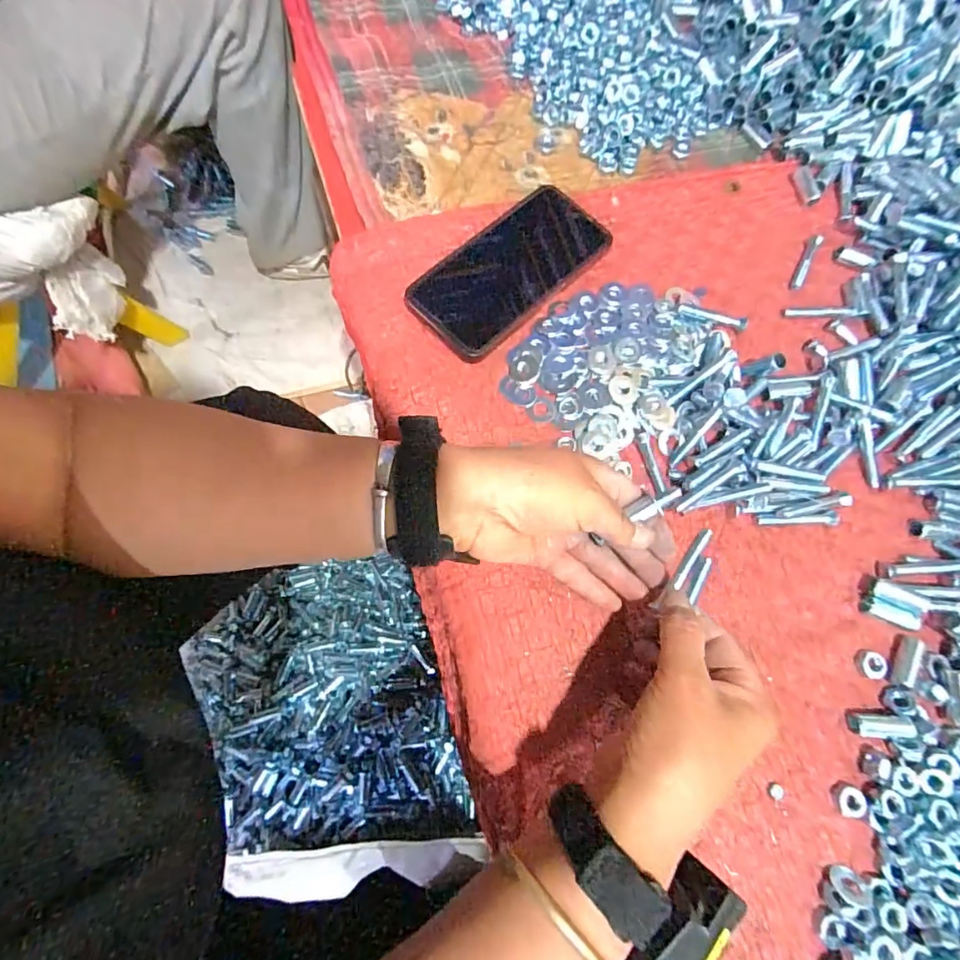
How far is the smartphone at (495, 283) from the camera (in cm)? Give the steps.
Edges: (434, 332), (580, 207)
Actual size across the line of sight ≈ 15.2 cm
Size in the image = √((580 - 434)² + (332 - 207)²) = 192 px
Focal length ≈ 510 px
Depth = focal length · actual size / size in the image = 510 · 15.2 / 192 = 40.4 cm
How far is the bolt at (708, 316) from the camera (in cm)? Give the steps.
Edges: (677, 307), (745, 326)
Actual size across the line of sight ≈ 5.7 cm
Size in the image = √((745 - 677)² + (326 - 307)²) = 71 px
Depth = focal length · actual size / size in the image = 510 · 5.7 / 71 = 40.9 cm
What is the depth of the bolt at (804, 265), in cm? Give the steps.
Edges: (818, 234), (792, 290)
Actual size across the line of sight ≈ 5.2 cm
Size in the image = √((818 - 792)² + (290 - 234)²) = 62 px
Depth = focal length · actual size / size in the image = 510 · 5.2 / 62 = 42.8 cm
